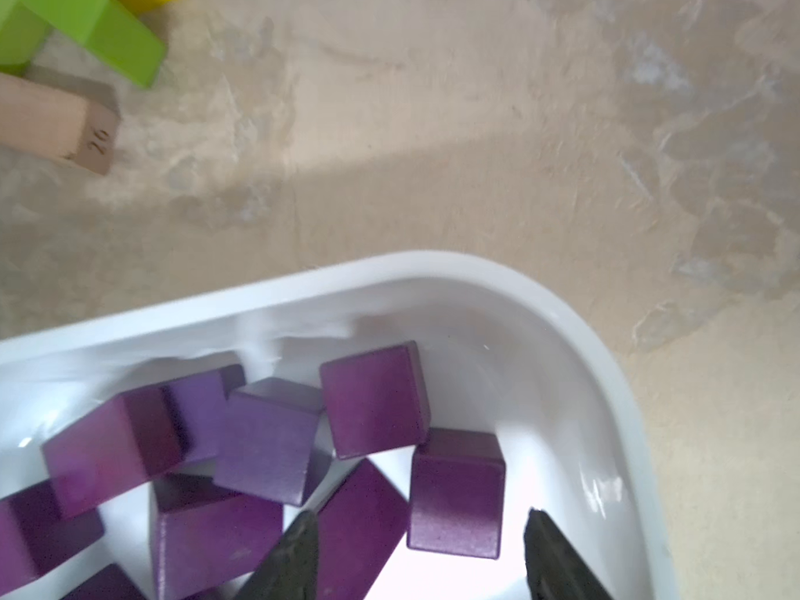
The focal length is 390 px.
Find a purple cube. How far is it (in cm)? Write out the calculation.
Location: (13, 540)
Opposite edges: (3, 498), (39, 576)
Apparent size = sqrt((39 - 3)^2 + (576 - 498)^2) = 86 px
True size: about 2.8 cm
Depth = focal length * true size / apparent size = 390 * 2.8 / 86 = 12.7 cm
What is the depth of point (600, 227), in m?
0.15
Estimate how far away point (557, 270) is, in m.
0.15
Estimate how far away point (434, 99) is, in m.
0.15
